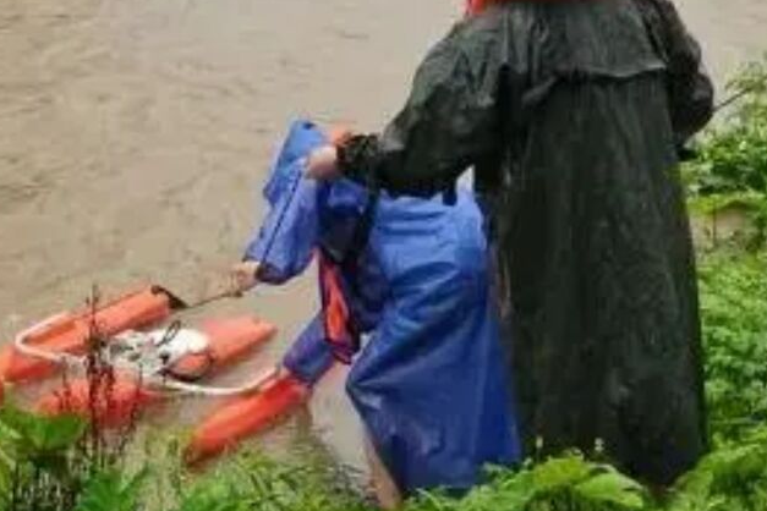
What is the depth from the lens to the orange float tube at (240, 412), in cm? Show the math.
Edge pixels: (183, 453), (306, 384)
True size across the view ≈ 42.5 cm
Size in pixels = √((306 − 183)² + (453 − 384)²) = 141 px
Focal length ≈ 1650 px
Distance from the camera = focal length × true size / size in pixels = 1650 × 42.5 / 141 = 497.3 cm
